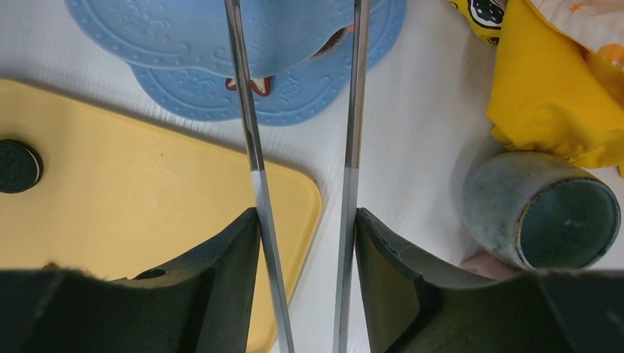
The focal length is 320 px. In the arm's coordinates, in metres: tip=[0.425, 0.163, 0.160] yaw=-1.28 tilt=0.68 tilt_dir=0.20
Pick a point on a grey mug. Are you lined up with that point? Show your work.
Grey mug: pixel (542, 209)
Spot straight below the gripper: (296, 162)
Gap right in the image ~ 0.231 m
Gap up in the image ~ -0.045 m
Image right, in the arm's axes = (cos(yaw), sin(yaw)) = (cos(-1.28), sin(-1.28)) = (0.287, -0.958)
Image up, in the arm's axes = (-sin(yaw), cos(yaw)) = (0.958, 0.287)
Move = gap right * image right + gap up * image up = 0.231 * (0.287, -0.958) + (-0.045) * (0.958, 0.287) = (0.023, -0.234) m
New position = tip + move = (0.425, 0.163) + (0.023, -0.234) = (0.448, -0.071) m
Distance to move = sqrt(0.023**2 + (-0.234)**2) = 0.235 m
Lined up (within 0.02 m)? 0.235 >= 0.02, so no
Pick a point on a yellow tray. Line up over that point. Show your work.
Yellow tray: pixel (141, 190)
Spot straight below the gripper: (296, 162)
Gap right in the image ~ -0.143 m
Gap up in the image ~ -0.025 m
Image right, in the arm's axes = (cos(yaw), sin(yaw)) = (cos(-1.28), sin(-1.28)) = (0.287, -0.958)
Image up, in the arm's axes = (-sin(yaw), cos(yaw)) = (0.958, 0.287)
Move = gap right * image right + gap up * image up = -0.143 * (0.287, -0.958) + (-0.025) * (0.958, 0.287) = (-0.065, 0.130) m
New position = tip + move = (0.425, 0.163) + (-0.065, 0.130) = (0.360, 0.293) m
Distance to move = sqrt((-0.065)**2 + 0.130**2) = 0.145 m
Lined up before moving (within 0.02 m)? 0.145 >= 0.02, so no
